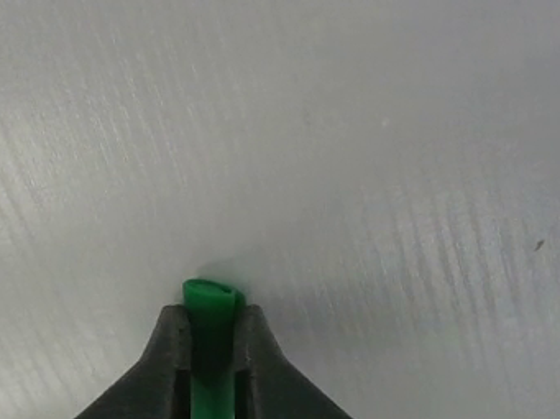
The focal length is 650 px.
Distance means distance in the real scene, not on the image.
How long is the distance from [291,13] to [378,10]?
0.018 meters

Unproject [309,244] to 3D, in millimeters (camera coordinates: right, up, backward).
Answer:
(6, -8, -146)

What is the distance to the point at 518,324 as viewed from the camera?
0.508ft

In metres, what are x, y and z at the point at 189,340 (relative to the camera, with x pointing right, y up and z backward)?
(-0.017, -0.025, -0.119)

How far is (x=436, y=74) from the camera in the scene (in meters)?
0.139

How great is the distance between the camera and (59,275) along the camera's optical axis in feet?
0.472

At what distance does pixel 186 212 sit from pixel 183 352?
0.040 metres

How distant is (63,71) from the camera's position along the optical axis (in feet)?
0.437

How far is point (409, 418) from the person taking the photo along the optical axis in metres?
0.159

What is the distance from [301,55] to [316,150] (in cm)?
2.0

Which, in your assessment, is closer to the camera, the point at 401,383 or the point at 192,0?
the point at 192,0

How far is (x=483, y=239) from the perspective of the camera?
0.149 meters

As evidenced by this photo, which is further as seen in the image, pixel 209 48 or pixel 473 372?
pixel 473 372

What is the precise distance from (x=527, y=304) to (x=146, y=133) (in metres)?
0.095

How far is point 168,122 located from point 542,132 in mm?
80

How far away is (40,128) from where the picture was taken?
136 millimetres

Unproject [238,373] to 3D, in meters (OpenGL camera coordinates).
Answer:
(-0.007, -0.026, -0.101)

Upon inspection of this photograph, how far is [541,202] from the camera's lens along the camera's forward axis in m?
0.148

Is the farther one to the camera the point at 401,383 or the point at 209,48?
the point at 401,383

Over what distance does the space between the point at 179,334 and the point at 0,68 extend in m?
0.068

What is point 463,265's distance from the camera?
0.150 metres
